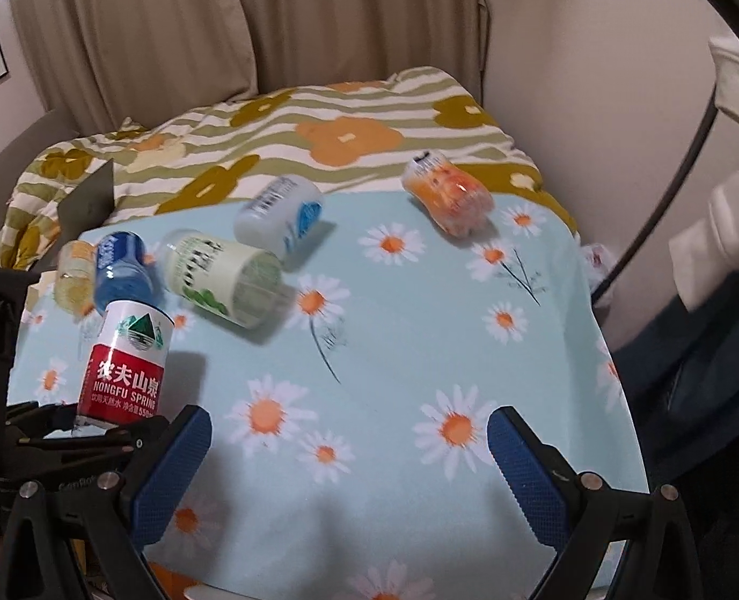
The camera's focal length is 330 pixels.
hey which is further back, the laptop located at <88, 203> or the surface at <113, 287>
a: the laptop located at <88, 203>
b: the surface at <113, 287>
a
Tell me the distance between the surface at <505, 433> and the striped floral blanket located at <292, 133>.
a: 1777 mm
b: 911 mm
b
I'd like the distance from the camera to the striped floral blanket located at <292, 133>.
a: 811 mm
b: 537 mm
a
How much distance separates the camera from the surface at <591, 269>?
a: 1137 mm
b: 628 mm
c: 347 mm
b
